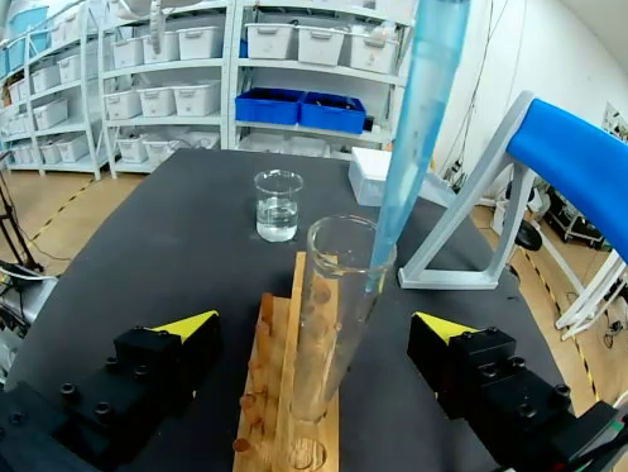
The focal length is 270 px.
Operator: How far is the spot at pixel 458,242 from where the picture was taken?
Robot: Approx. 1.4 ft.
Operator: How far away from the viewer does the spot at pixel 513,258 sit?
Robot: Approx. 5.6 ft.
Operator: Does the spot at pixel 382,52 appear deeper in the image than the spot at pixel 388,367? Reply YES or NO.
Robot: YES.
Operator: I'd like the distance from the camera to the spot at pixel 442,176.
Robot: Approx. 7.9 ft.
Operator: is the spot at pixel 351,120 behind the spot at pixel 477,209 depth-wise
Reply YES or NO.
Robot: NO.
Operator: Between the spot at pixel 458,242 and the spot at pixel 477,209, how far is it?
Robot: Approx. 7.3 ft.
